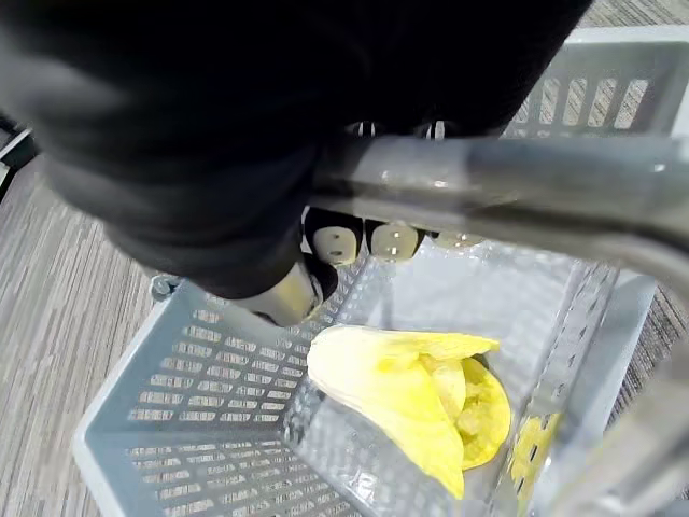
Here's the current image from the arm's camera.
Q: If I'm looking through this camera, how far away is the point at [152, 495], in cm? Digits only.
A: 19.7
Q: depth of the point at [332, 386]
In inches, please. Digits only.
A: 11.4
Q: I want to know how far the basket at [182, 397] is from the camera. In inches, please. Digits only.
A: 10.2
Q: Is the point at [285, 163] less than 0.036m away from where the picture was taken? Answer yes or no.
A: no
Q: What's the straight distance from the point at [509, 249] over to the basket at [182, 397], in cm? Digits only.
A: 33.4
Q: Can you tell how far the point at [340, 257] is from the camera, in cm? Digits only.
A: 10.7
